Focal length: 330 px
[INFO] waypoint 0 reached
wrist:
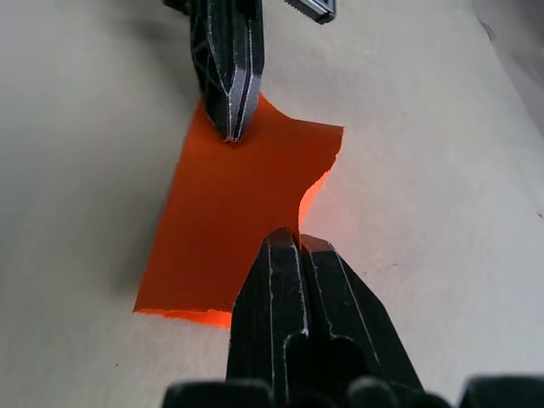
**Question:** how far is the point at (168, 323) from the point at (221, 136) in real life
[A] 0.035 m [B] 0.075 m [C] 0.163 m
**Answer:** [B]

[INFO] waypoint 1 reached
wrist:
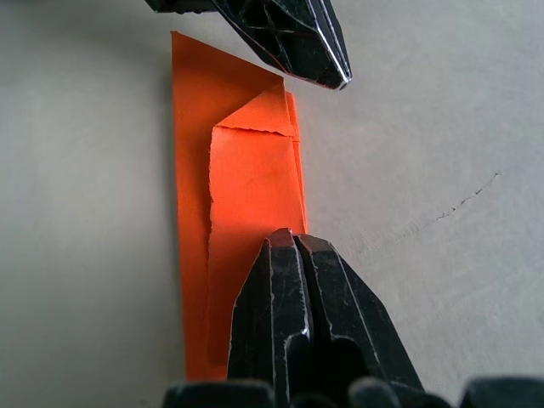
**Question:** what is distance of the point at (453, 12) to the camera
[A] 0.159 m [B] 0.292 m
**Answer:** [A]

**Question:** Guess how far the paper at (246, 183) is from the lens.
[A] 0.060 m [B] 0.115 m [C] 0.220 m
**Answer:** [B]

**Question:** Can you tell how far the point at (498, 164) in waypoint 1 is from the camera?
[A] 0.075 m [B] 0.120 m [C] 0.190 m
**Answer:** [B]

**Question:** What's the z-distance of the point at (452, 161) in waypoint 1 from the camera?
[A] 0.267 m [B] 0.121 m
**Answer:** [B]

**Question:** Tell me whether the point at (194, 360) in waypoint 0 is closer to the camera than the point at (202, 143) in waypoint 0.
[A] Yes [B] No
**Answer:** [A]

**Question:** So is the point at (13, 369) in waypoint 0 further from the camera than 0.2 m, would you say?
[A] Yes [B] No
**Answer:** [B]

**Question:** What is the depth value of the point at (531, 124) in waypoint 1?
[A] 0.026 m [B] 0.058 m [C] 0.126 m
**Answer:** [C]

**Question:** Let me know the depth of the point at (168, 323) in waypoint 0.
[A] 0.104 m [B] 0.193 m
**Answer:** [A]

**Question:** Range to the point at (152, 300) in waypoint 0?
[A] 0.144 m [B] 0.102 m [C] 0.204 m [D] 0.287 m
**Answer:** [B]

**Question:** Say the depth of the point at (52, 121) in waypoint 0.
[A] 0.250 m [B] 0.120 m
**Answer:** [B]

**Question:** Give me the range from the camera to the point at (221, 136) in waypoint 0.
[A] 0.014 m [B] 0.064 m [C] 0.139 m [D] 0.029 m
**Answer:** [C]

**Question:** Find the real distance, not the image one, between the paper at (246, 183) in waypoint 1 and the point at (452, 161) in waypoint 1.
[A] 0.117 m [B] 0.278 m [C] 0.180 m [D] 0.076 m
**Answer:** [D]

